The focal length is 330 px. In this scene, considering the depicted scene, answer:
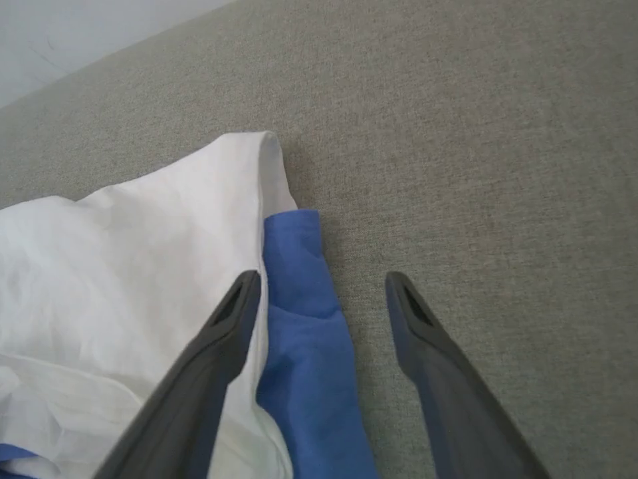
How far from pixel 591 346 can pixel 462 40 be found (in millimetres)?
186

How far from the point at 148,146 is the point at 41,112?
22.4 cm

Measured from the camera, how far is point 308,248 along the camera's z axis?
156mm

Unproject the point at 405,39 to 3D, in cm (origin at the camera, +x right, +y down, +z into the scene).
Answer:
(5.9, -13.5, 21.9)

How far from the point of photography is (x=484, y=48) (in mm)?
195

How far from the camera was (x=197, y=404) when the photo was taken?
66 millimetres

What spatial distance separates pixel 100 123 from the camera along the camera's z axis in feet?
0.966

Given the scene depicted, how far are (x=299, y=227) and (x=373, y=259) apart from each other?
0.134 feet

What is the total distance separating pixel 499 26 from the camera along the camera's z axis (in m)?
0.200

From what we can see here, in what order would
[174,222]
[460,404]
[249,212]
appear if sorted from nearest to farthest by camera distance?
[460,404], [249,212], [174,222]

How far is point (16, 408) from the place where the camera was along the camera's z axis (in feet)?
0.588

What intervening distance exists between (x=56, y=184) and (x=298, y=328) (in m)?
0.269

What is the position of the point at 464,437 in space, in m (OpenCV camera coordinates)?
(0.027, 0.037, 0.060)

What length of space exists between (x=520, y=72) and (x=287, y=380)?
7.95 inches

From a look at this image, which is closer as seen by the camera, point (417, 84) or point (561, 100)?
point (561, 100)

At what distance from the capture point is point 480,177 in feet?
0.535

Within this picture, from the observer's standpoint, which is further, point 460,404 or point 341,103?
point 341,103

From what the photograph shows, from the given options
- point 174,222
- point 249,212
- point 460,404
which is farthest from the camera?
point 174,222

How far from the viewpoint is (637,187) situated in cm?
14.0

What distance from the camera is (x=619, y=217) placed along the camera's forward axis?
0.453 ft

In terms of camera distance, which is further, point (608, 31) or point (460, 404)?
point (608, 31)

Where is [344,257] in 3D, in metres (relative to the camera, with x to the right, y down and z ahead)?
(0.013, 0.009, 0.170)

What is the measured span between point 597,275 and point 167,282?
20.6 cm
